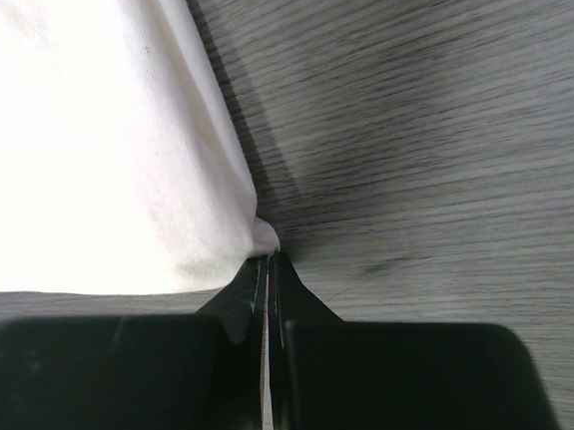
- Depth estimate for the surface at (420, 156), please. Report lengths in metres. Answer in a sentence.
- The camera is 0.111 m from the surface at (420, 156).
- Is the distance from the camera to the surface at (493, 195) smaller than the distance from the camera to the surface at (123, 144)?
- Yes.
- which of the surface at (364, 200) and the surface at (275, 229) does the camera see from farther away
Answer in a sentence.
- The surface at (275, 229) is further away.
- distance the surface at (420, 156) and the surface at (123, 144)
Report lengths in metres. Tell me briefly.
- Looks like 0.097 m.
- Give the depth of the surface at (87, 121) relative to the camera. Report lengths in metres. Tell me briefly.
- Looks like 0.134 m.
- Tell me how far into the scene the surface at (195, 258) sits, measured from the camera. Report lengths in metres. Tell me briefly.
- Estimated at 0.150 m.
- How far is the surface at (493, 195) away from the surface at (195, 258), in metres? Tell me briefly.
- Best guess: 0.104 m.
